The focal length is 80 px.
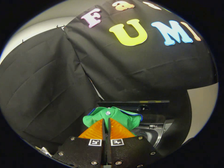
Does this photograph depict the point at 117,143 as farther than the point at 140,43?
No

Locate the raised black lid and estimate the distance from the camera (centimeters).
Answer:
(138, 103), 28.5 centimeters

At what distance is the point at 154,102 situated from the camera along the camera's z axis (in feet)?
0.796

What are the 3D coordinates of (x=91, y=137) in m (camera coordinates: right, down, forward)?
(-0.026, 0.082, 0.076)

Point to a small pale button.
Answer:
(108, 113)

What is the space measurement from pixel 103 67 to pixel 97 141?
0.749 m

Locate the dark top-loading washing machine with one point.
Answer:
(175, 130)

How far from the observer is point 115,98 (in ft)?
2.963

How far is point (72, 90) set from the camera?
71.1 cm

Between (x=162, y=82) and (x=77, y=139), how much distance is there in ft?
2.664

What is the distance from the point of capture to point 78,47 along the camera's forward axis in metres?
0.704

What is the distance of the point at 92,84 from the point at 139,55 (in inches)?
24.04

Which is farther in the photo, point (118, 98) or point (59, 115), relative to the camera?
point (118, 98)

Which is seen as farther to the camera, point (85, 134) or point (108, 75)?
point (108, 75)

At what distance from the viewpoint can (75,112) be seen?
69.4 cm

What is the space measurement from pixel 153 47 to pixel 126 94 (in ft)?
2.072

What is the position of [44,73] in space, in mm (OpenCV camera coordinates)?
(-633, -120, 498)

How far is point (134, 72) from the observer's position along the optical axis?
708 mm

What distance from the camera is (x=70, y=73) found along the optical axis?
711 millimetres

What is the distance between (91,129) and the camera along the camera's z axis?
0.096 metres
